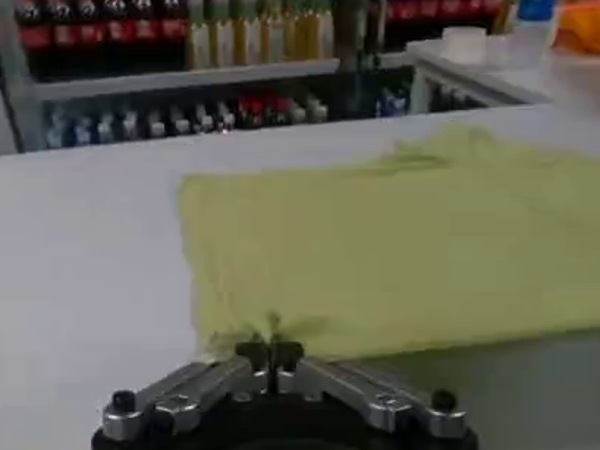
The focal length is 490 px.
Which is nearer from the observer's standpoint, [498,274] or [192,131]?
[498,274]

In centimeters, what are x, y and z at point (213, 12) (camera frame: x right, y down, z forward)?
(-24.2, -58.9, 132.5)

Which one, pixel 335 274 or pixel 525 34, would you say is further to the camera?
pixel 525 34

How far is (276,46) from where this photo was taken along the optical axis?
4.585ft

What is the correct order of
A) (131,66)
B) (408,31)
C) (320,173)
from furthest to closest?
1. (408,31)
2. (131,66)
3. (320,173)

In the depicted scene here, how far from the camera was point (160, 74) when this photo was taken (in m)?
1.297

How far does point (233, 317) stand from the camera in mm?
361

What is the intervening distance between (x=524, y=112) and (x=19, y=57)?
120.3cm

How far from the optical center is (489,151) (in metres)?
0.665

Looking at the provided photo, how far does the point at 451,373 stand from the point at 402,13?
1.375 m

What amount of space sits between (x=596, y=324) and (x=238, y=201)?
1.101ft

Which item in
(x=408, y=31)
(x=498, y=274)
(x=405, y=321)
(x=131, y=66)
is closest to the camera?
(x=405, y=321)

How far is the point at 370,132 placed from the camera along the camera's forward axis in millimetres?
738

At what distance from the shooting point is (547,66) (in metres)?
1.120

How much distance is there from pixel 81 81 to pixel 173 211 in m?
0.933

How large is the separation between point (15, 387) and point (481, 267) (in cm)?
37.2

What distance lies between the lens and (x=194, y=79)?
52.88 inches

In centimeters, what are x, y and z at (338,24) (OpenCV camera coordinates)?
(10.5, -58.2, 143.3)

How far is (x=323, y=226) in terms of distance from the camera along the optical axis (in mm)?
488

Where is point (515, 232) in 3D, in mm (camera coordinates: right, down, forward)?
(200, 7, 482)

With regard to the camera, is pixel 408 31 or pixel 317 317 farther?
pixel 408 31

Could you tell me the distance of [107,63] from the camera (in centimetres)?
129.8

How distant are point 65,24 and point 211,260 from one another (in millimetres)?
1089
